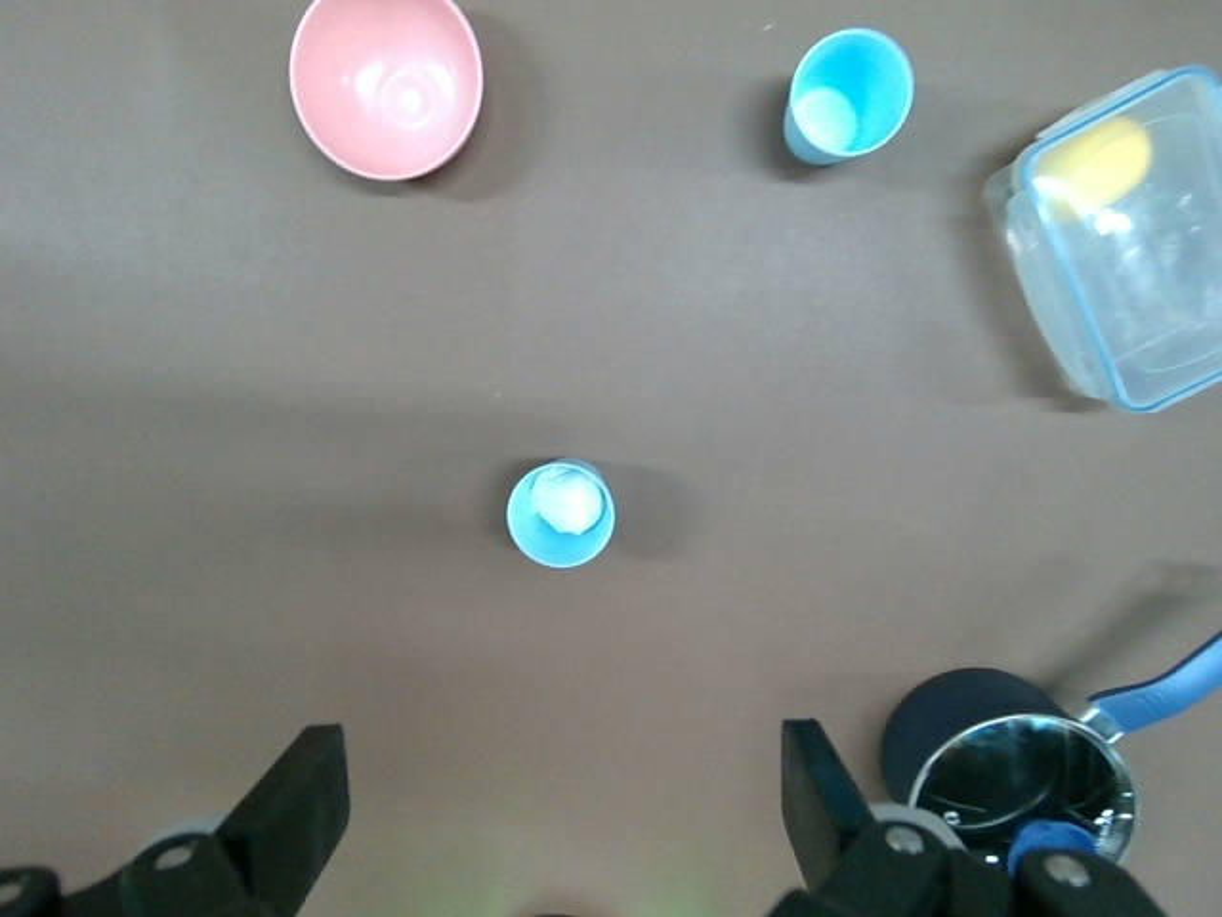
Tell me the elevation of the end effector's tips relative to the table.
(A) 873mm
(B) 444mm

(B) 444mm

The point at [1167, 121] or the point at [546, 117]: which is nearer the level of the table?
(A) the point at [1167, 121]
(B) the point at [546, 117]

(B) the point at [546, 117]

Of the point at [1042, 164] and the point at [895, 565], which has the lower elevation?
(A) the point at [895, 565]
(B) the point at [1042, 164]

(A) the point at [895, 565]

